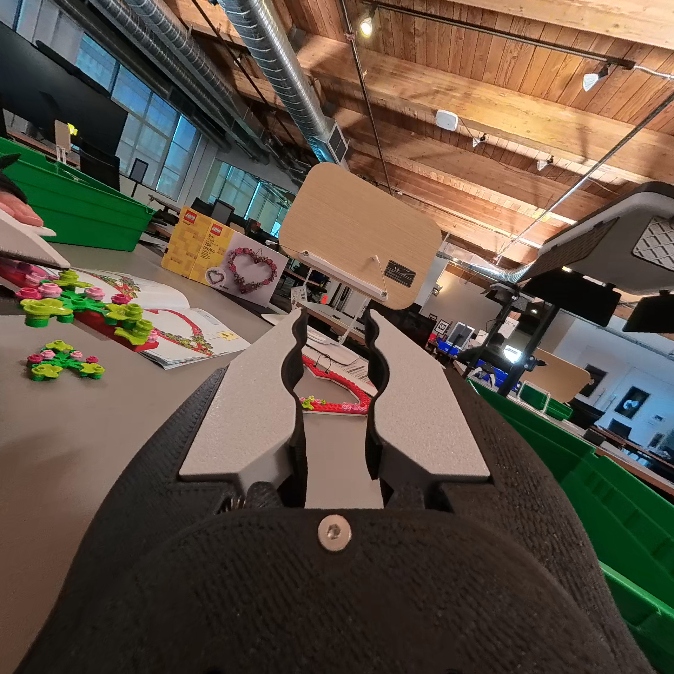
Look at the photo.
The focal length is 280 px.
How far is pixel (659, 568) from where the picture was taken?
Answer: 11 inches
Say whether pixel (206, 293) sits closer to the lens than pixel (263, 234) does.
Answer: yes
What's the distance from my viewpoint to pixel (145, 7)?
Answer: 141 inches
